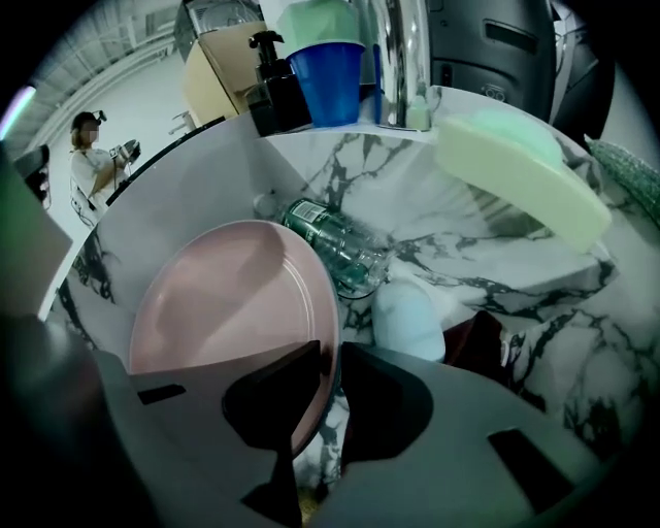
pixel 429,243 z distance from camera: 0.122 m.
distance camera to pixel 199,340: 0.138 m.
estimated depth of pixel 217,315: 0.152 m.
